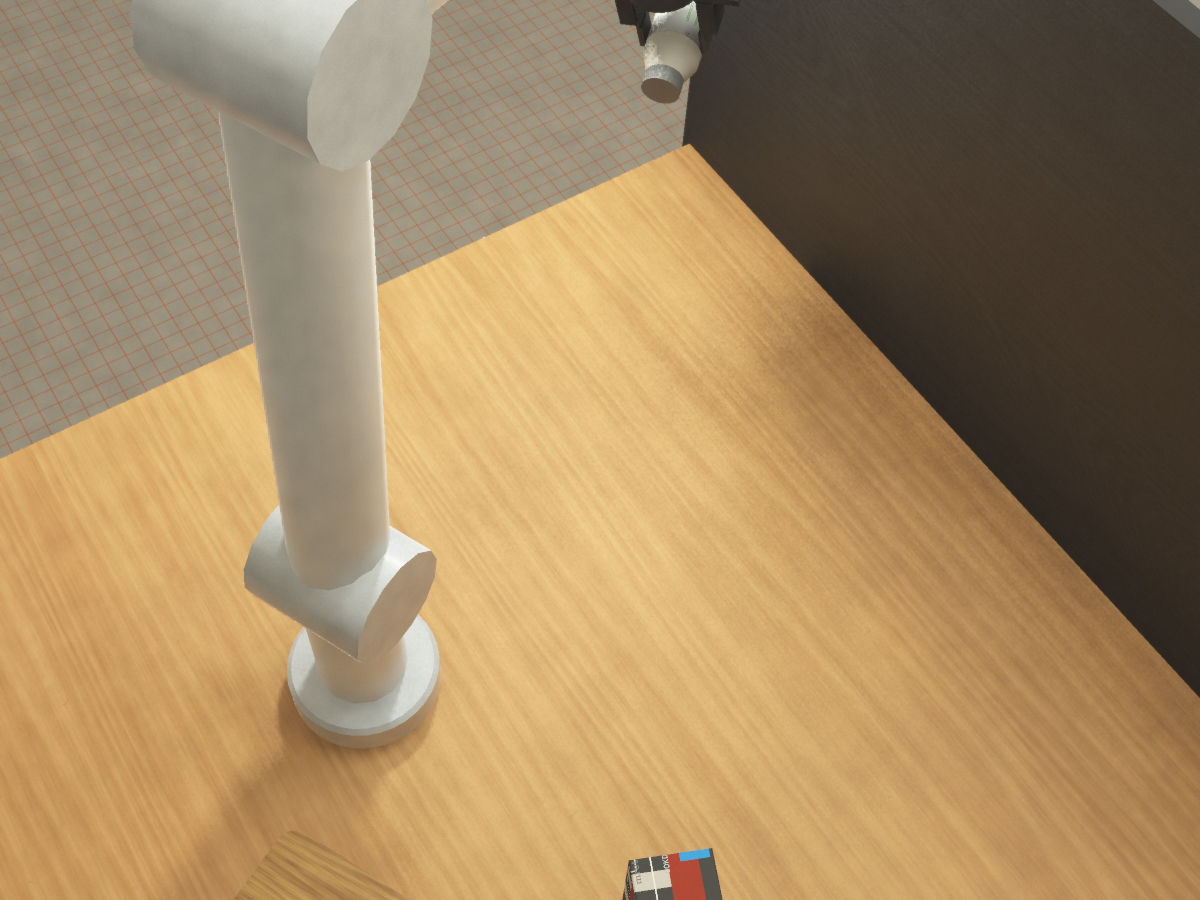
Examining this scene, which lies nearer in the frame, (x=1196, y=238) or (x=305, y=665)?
(x=1196, y=238)

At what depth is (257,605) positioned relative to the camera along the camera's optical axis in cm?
123.5

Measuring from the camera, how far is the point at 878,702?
1207 mm

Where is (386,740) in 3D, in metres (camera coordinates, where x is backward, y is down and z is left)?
(-1.162, 0.232, 0.170)

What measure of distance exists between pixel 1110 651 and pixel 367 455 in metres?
0.69

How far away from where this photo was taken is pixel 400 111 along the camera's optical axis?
0.70 meters

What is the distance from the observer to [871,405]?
4.496ft

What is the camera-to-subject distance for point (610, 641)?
1228 mm

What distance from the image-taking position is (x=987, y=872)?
44.59 inches

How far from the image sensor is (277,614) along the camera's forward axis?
1.23 m

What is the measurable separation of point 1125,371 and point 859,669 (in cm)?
32.5

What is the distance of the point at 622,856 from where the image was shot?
3.705 ft

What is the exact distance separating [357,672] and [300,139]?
55.4 cm

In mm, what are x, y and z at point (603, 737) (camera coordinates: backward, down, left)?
(-1182, 233, -3)

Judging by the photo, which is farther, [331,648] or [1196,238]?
[331,648]

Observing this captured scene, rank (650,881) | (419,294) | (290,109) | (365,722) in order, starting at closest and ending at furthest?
(290,109), (650,881), (365,722), (419,294)

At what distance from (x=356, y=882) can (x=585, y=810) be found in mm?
184
